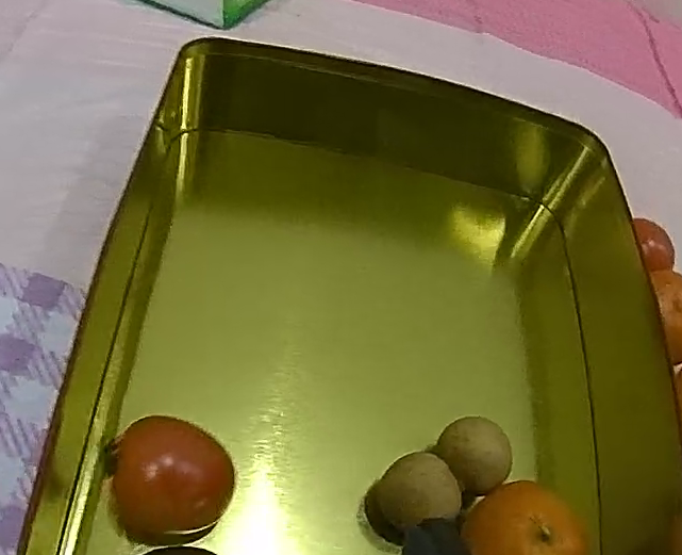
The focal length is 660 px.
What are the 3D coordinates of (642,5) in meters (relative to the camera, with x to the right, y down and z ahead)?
(0.266, -0.230, 0.483)

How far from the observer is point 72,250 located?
219 millimetres

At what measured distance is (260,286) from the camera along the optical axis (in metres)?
0.228

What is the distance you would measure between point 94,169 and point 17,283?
0.061 meters

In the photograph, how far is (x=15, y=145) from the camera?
0.244 meters

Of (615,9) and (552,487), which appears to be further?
(615,9)

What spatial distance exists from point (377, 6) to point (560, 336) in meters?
0.230

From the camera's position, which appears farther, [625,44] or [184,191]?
[625,44]

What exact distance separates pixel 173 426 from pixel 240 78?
143 millimetres

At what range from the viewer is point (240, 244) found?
0.775 ft

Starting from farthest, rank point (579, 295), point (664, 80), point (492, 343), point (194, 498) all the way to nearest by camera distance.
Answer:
point (664, 80) > point (579, 295) > point (492, 343) > point (194, 498)

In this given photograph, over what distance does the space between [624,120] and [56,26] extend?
0.325m

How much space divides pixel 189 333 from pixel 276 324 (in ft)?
0.097

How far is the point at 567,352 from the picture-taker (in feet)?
0.807

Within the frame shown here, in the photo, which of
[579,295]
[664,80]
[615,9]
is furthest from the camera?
[615,9]

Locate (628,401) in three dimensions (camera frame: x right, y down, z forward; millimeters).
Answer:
(102, 39, 211)

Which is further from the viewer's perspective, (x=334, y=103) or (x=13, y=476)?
(x=334, y=103)

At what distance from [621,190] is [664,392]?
3.30 inches

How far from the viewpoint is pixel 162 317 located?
210mm

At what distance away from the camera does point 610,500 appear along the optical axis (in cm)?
20.6

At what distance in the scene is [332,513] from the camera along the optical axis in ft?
0.610

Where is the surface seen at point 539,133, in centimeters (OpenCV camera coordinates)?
(8.4, -6.0, 26.0)

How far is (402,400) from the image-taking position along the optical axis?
21.6 cm
